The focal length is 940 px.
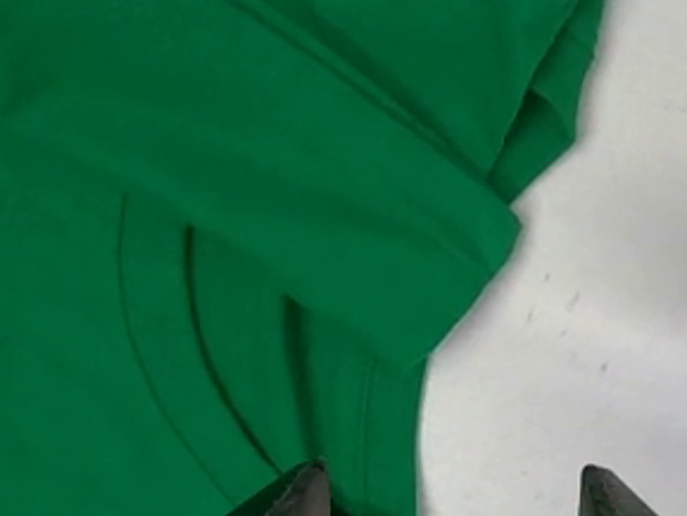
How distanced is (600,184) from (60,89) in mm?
152

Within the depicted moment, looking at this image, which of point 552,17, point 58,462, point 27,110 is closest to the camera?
point 552,17

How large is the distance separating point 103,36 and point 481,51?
0.328 feet

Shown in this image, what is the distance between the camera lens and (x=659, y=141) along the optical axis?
10.46 inches

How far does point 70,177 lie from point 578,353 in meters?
0.156

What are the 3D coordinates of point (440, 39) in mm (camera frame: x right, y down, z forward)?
(27, -59, 262)

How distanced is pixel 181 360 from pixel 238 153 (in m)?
0.066

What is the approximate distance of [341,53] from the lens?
26.6 centimetres

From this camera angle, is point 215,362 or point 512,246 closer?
point 512,246

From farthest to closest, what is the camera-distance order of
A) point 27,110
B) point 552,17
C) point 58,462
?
1. point 58,462
2. point 27,110
3. point 552,17

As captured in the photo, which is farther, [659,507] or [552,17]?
[659,507]

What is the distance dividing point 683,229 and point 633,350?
4.0 cm

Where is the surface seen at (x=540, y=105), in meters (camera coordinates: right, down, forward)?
(0.056, -0.043, 0.265)

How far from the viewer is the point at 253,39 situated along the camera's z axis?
0.262m

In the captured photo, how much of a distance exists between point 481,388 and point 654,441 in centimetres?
5.8

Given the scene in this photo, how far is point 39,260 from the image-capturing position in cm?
28.7

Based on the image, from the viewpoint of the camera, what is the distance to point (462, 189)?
0.872ft

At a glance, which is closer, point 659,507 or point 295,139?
point 295,139

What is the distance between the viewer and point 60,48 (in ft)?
0.880

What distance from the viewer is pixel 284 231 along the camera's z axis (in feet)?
0.893

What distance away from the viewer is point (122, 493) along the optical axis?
300 millimetres

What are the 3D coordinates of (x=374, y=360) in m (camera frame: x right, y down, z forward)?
(0.010, 0.031, 0.283)

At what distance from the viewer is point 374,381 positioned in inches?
11.20
